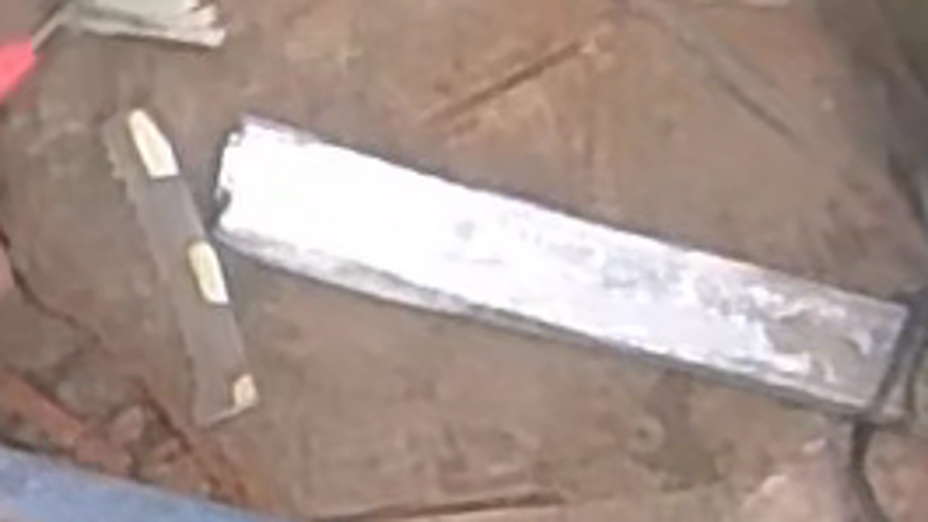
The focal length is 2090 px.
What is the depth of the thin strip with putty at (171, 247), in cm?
51.9
